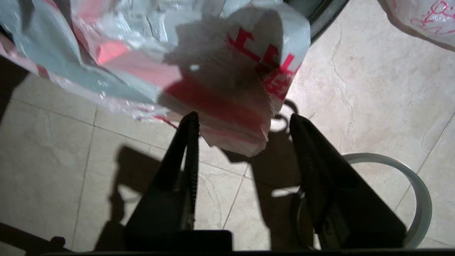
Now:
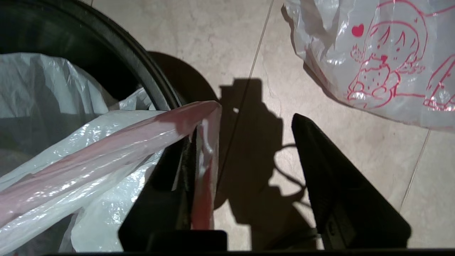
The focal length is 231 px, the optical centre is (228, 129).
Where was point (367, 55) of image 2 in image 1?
out of view
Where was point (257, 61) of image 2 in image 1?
out of view
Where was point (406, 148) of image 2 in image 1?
out of view
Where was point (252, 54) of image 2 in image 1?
out of view
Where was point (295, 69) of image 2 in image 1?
out of view
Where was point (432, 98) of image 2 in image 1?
out of view
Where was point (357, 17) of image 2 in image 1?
out of view
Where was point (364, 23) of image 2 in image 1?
out of view
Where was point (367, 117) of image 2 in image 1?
[427, 47]
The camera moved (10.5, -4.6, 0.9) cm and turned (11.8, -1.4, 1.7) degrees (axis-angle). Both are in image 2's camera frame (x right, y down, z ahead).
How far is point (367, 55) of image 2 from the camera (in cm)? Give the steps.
Same point in image 1: out of view, so can't triangulate
Estimated depth ≈ 27.6 cm
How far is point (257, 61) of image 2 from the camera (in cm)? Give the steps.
Same point in image 1: out of view, so can't triangulate
Estimated depth ≈ 38.7 cm
